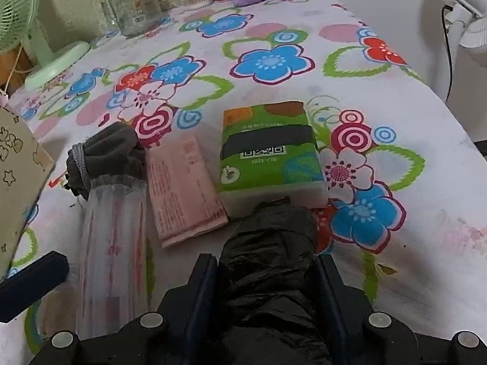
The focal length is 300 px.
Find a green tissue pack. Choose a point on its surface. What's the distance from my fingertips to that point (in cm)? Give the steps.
Where the fingertips would meet: pixel (266, 270), depth ≈ 12.9 cm
Green tissue pack: pixel (268, 150), depth ≈ 15.6 cm
Ahead = object depth - fingertip depth = 15.6 - 12.9 = 2.7 cm
Right of the fingertips ≈ 0.1 cm
Down from the fingertips ≈ -5.5 cm
Total distance = √(ahead² + right² + down²) = √(2.7² + 0.1² + (-5.5)²) = 6.1 cm
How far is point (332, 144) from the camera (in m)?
0.187
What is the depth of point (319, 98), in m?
0.222
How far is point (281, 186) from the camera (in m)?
0.142
